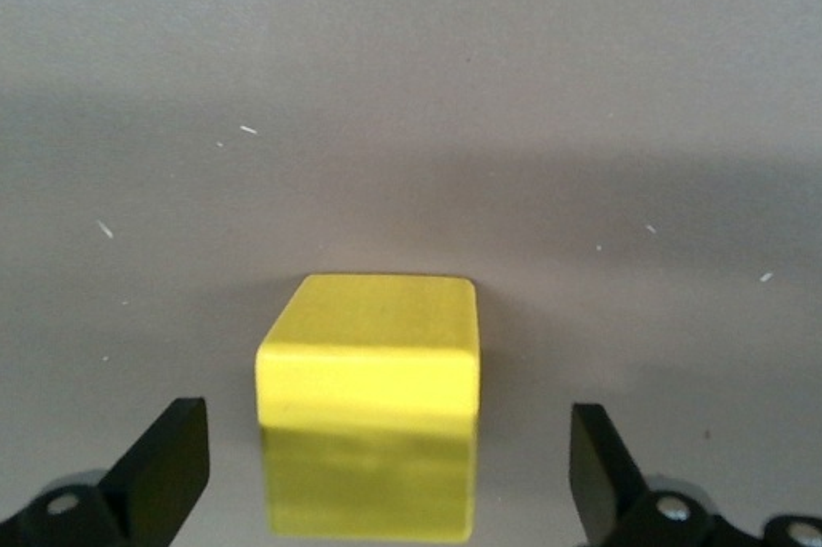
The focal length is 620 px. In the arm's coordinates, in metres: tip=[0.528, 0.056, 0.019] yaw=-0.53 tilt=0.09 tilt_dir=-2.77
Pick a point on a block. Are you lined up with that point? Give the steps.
Block: at (370, 407)
Going straight down, the gripper lands at: (395, 418)
Error right in the image ≈ -0.003 m
Error up in the image ≈ 0.017 m
Image right, in the arm's axes = (cos(yaw), sin(yaw)) = (cos(-0.53), sin(-0.53)) = (0.863, -0.506)
Image up, in the arm's axes = (-sin(yaw), cos(yaw)) = (0.506, 0.863)
Move = error right * image right + error up * image up = -0.003 * (0.863, -0.506) + 0.017 * (0.506, 0.863) = (0.006, 0.016) m
Target = tip + move = (0.528, 0.056) + (0.006, 0.016) = (0.534, 0.072) m
Length of the move = sqrt(0.006^2 + 0.016^2) = 0.017 m
Lined up (within 0.02 m)? 0.017 < 0.02, so yes
